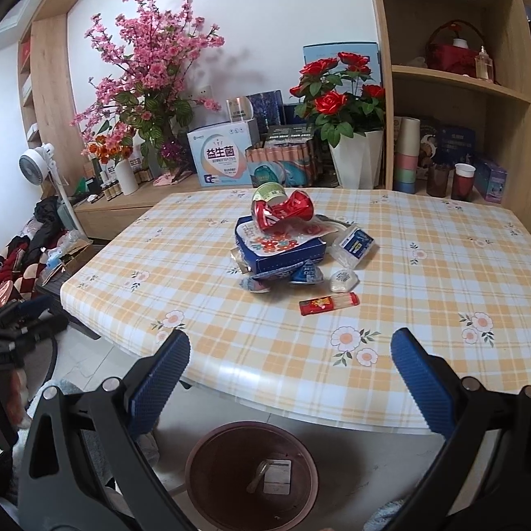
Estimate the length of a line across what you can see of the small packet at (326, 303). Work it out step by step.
Physical size ~ 8.7 cm
Edges: (299, 308), (358, 298)
Size in the image = sqrt((358 - 299)**2 + (308 - 298)**2) = 60 px
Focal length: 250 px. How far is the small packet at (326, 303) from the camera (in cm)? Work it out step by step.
Depth = focal length * physical size / size in the image = 250 * 8.7 / 60 = 36.2 cm
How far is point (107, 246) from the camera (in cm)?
61.8
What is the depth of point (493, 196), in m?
0.601
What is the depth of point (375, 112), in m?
0.550
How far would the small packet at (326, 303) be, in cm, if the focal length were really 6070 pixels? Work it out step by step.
Depth = focal length * physical size / size in the image = 6070 * 8.7 / 60 = 880.1 cm
